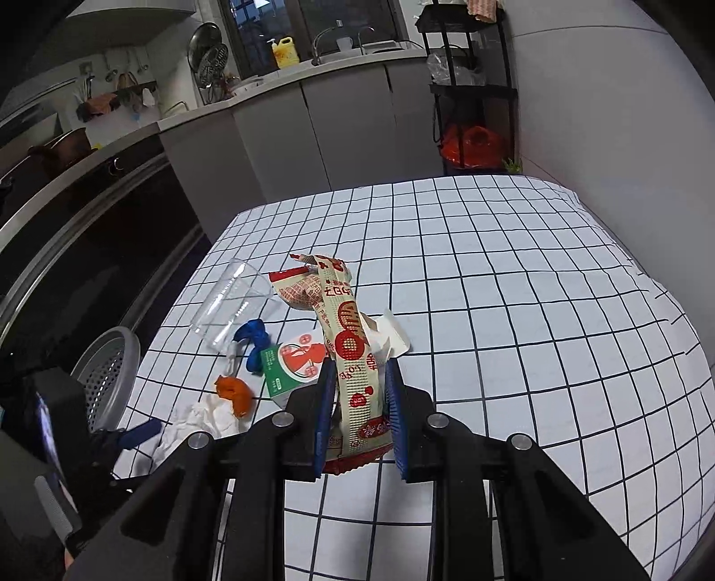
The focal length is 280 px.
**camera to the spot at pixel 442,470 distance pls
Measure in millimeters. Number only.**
59

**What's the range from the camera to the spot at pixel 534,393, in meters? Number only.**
0.178

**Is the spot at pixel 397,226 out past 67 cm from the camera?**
no

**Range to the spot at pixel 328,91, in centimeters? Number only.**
87.6

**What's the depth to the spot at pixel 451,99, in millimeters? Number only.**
834

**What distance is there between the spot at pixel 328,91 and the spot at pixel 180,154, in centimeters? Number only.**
63.6

